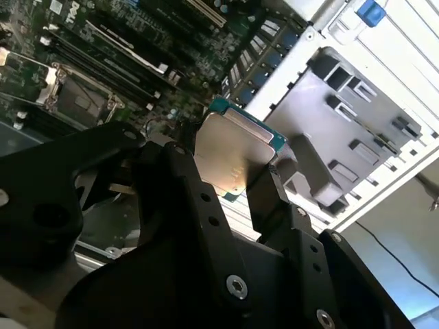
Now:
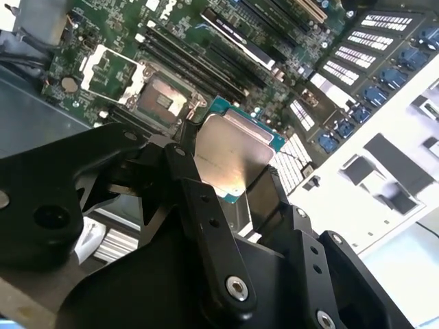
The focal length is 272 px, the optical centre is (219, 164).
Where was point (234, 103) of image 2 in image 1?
[147, 105]
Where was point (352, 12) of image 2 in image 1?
[253, 17]
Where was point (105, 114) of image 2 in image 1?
[23, 114]
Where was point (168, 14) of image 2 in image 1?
[73, 17]
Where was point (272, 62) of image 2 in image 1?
[165, 66]
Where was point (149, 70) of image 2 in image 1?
[62, 72]
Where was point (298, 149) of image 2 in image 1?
hidden
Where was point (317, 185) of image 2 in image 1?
hidden
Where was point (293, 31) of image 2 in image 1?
[198, 34]
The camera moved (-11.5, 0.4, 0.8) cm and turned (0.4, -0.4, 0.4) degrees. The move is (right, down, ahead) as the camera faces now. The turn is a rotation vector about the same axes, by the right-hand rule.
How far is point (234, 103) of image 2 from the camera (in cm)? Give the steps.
Same point in image 1: (147, 105)
Lens distortion: small
Without the rotation = (147, 105) rotated by (-0.4, 0.4, -0.4) degrees = (149, 108)
Shift in x = 149 - 234 = -85 px
Pixels from centre = 149 - 219 = -70 px
Depth = (focal length * move right - pixels from centre * move ahead) / shift = (272 * (-11.5) - (-70) * 0.8) / (-85) = (-3128 - (-56)) / (-85) = -3072 / (-85) = 36.1 cm
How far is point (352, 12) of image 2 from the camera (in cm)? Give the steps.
Same point in image 1: (253, 17)
Lens distortion: small
Without the rotation = (253, 17) rotated by (-0.4, 0.4, -0.4) degrees = (254, 19)
Shift in x = 254 - 352 = -98 px
Pixels from centre = 254 - 219 = 35 px
Depth = (focal length * move right - pixels from centre * move ahead) / shift = (272 * (-11.5) - 35 * 0.8) / (-98) = (-3128 - 28) / (-98) = -3156 / (-98) = 32.2 cm
